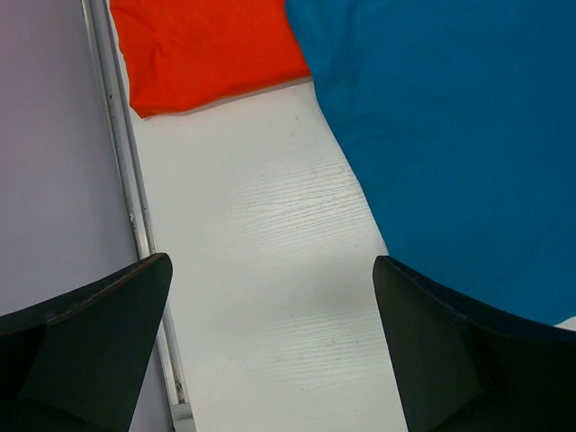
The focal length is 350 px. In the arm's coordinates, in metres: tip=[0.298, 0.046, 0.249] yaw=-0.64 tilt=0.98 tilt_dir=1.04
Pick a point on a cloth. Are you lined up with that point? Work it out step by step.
Cloth: pixel (194, 53)
Spot straight below the gripper: (315, 255)
Offset right in the image ≈ -0.128 m
Offset up in the image ≈ 0.221 m
Image right, in the arm's axes = (cos(yaw), sin(yaw)) = (cos(-0.64), sin(-0.64)) = (0.802, -0.597)
Image up, in the arm's axes = (-sin(yaw), cos(yaw)) = (0.597, 0.802)
Move = offset right × image right + offset up × image up = -0.128 × (0.802, -0.597) + 0.221 × (0.597, 0.802) = (0.029, 0.254) m
Goal = tip + move = (0.298, 0.046) + (0.029, 0.254) = (0.327, 0.300) m
Length of the move = √(0.029² + 0.254²) = 0.256 m
Lined up (within 0.02 m)? 0.256 ≥ 0.02, so no
